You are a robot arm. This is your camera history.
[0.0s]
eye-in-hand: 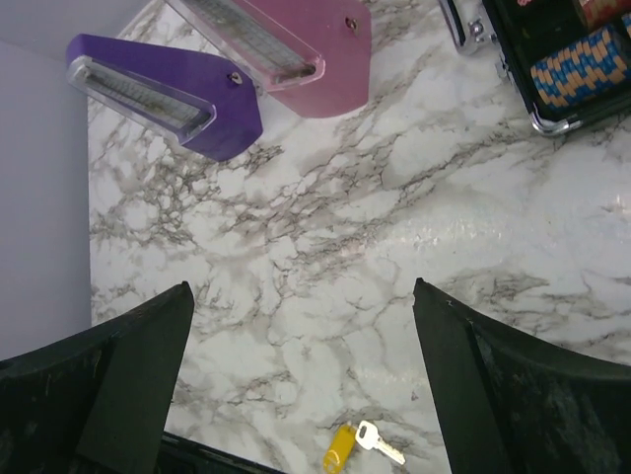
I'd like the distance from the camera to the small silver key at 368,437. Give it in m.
0.381 meters
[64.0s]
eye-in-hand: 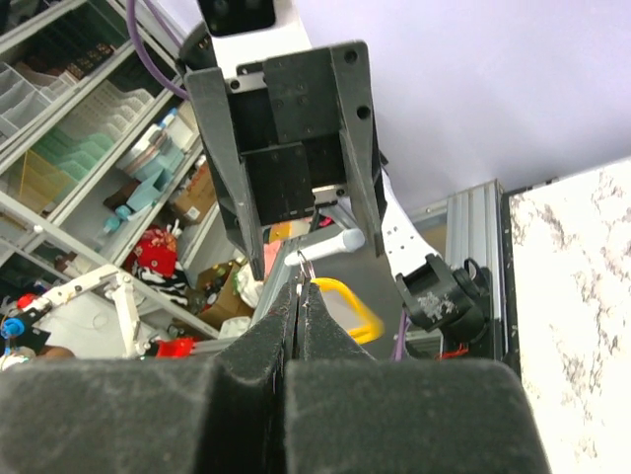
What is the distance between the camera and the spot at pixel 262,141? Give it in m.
0.242 meters
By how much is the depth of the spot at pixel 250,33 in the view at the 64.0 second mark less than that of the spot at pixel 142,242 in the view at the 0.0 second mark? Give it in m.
0.427 meters
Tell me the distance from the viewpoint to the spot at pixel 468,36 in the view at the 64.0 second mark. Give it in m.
0.523 meters
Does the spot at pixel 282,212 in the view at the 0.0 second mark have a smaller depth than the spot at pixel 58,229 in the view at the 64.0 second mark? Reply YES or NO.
YES
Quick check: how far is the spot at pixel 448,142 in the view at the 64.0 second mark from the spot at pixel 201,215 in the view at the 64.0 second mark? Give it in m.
1.892 meters
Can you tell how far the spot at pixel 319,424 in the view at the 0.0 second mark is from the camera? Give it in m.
0.420 meters
